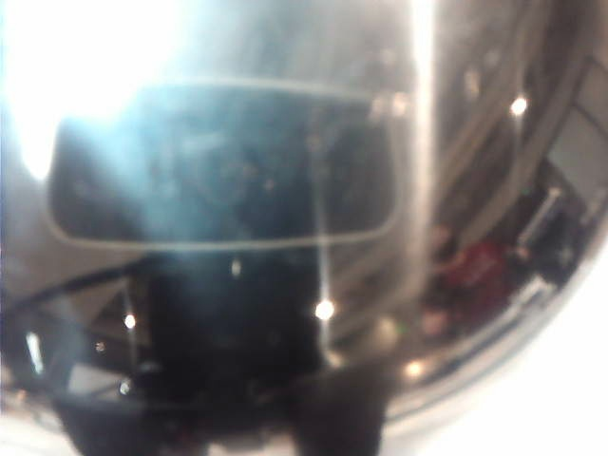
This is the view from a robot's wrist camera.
What's the distance to point <261, 48> from the camera position? [centimetres] Round it. Answer in a sentence. -> The depth is 30 cm.
What's the distance to point <563, 31> from the camera position? [centimetres] Round it. Answer in a sentence. -> The depth is 31 cm.
What's the distance to point <52, 19> from the camera position? [centimetres] Round it. Answer in a sentence. -> The depth is 29 cm.
What's the distance to point <264, 19> from the camera position? [centimetres] Round it. Answer in a sentence. -> The depth is 30 cm.
What's the distance to point <266, 25> from the camera position? [centimetres] Round it. Answer in a sentence. -> The depth is 30 cm.
